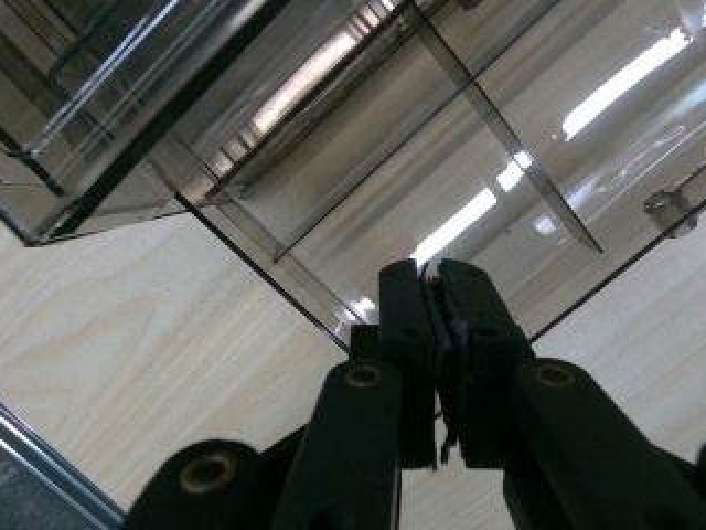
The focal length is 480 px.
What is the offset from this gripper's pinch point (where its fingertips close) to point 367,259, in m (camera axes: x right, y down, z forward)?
(-0.013, -0.010, 0.070)

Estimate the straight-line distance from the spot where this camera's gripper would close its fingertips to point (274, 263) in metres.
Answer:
0.089

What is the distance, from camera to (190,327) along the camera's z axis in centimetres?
19.6

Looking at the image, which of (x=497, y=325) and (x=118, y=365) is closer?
(x=497, y=325)

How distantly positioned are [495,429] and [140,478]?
189 millimetres

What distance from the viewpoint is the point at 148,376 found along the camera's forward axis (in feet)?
0.662

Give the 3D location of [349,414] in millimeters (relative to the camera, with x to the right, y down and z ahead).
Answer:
(0, 20, 64)

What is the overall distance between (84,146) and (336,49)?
0.367 ft

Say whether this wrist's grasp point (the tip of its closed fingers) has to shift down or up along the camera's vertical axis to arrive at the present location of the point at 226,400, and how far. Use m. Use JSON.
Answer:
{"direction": "down", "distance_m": 0.048}

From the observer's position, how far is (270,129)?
176mm

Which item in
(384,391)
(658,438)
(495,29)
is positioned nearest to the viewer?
(384,391)

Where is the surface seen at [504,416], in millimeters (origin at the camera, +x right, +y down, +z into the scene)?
(25, 25, 76)

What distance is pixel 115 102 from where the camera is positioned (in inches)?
3.02

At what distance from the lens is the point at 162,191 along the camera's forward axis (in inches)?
4.06

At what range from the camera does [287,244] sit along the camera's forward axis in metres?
0.184

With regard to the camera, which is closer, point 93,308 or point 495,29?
point 495,29

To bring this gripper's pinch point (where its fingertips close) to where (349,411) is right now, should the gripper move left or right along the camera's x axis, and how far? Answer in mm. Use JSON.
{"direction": "left", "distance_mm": 19}

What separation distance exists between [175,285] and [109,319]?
1.24 inches

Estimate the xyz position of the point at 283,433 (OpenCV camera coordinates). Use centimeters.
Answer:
(-2.8, 7.0, 20.1)

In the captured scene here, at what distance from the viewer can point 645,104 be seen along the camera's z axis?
162mm

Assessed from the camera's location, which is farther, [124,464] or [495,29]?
[124,464]

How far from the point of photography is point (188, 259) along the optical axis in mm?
190

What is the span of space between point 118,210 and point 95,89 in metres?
0.023

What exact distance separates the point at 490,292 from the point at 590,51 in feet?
0.394

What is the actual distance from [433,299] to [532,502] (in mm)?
44

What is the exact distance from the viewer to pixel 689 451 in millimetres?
188

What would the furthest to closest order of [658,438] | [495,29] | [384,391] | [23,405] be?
1. [23,405]
2. [658,438]
3. [495,29]
4. [384,391]
